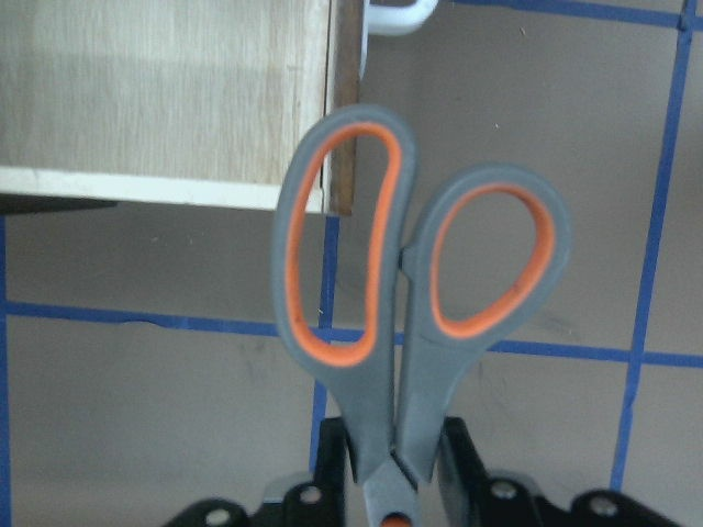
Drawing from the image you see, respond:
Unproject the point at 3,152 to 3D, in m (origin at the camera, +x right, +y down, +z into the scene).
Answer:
(-0.160, -0.052, 0.233)

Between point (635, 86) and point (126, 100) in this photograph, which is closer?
point (126, 100)

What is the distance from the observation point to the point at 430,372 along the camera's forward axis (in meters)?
0.141

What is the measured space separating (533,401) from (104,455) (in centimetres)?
32.9

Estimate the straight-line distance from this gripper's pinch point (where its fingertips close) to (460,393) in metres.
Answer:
0.240

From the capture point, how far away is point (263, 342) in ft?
1.240

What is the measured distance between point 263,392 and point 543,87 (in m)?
0.299

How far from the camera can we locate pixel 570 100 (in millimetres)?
357

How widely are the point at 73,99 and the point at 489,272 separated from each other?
280 millimetres

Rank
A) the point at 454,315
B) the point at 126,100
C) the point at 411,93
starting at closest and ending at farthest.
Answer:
the point at 126,100 → the point at 411,93 → the point at 454,315

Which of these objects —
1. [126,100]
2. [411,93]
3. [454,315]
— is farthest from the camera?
[454,315]

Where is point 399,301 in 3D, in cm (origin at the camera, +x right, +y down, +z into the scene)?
(2.1, 1.7, 23.4)

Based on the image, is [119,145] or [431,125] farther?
[431,125]

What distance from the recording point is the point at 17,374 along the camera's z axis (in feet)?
1.239

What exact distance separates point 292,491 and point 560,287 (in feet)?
1.024

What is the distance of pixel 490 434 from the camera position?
0.392 metres

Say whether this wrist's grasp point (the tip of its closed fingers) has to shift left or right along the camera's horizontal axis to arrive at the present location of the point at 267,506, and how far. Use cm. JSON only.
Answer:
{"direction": "left", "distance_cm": 3.2}

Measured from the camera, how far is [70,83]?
0.755 ft

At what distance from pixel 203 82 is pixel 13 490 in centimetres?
35.8

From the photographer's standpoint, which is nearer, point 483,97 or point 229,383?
point 483,97

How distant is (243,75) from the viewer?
23.6 centimetres

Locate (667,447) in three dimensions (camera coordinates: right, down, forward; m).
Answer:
(0.246, 0.142, 0.397)

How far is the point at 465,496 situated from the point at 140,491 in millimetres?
354

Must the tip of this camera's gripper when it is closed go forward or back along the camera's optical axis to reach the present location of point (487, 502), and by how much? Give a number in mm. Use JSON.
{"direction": "back", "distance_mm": 51}

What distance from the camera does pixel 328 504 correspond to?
0.109 m

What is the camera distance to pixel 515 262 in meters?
0.373

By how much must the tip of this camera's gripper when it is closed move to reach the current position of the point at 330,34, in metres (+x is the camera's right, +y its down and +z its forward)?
(-0.020, -0.141, 0.023)
